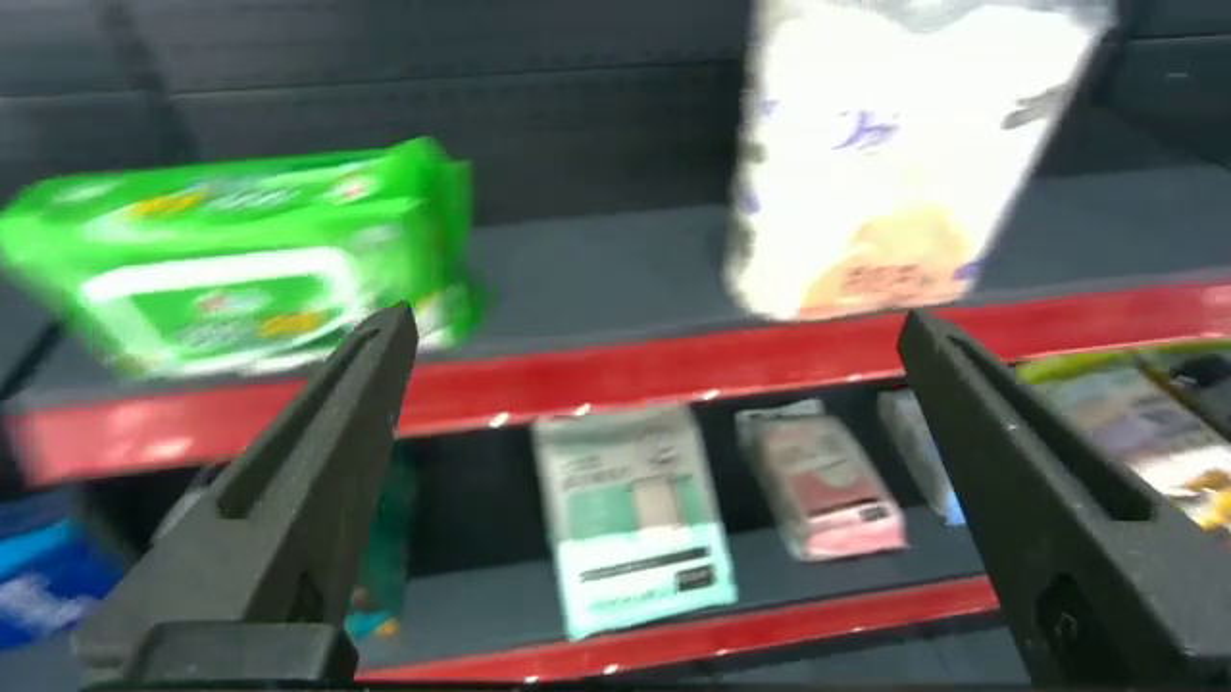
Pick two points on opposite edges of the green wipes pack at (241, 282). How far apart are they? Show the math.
Real size: about 10.4 cm
Endpoints: (229, 163), (251, 370)
Size in pixels = sqrt((251 - 229)^2 + (370 - 163)^2) = 208 px
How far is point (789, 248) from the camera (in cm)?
34.7
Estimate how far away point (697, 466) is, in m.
0.684
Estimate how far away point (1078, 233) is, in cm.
42.4
